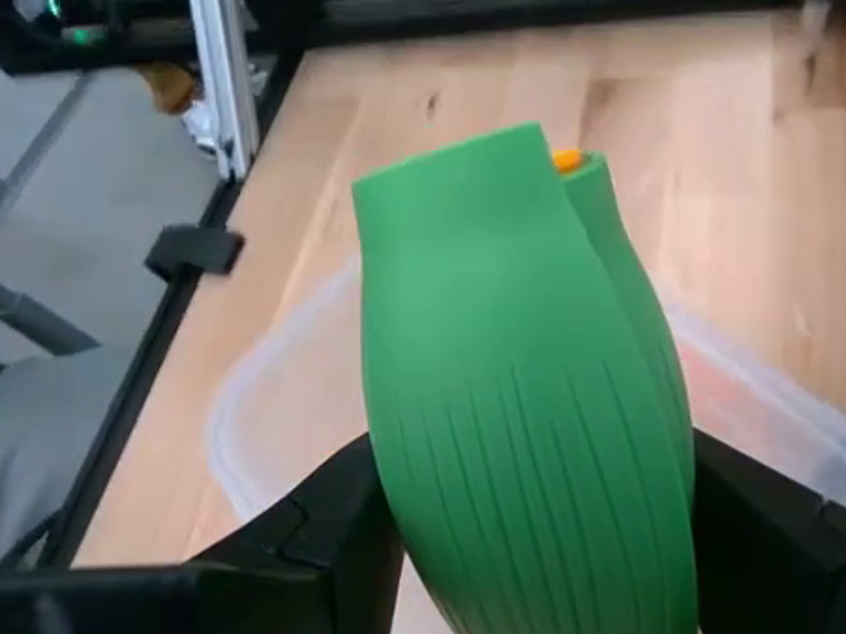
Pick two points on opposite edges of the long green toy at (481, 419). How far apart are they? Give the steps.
Physical size ≈ 3.9 cm
Edge pixels: (372, 438), (683, 386)
Size in pixels = √((683 - 372)² + (438 - 386)²) = 315 px
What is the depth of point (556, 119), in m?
0.32
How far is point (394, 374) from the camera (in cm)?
7.3
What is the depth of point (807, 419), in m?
0.14
